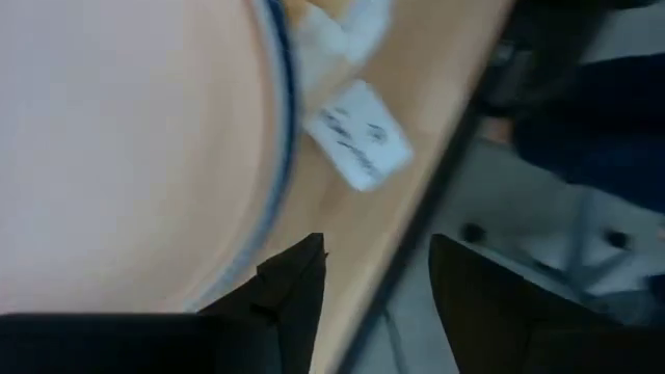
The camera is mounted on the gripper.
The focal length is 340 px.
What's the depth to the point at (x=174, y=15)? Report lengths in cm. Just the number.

12.6

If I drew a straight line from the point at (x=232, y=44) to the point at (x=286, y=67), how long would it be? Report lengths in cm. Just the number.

2.4

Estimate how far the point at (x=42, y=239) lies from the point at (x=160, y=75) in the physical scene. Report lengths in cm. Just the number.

9.2

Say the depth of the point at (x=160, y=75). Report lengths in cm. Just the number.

13.3

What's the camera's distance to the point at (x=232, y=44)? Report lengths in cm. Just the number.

13.5

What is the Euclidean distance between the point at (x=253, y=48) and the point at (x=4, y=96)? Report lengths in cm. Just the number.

9.3

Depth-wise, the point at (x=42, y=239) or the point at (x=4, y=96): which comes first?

point at (x=4, y=96)

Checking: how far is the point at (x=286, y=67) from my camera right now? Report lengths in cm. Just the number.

13.4

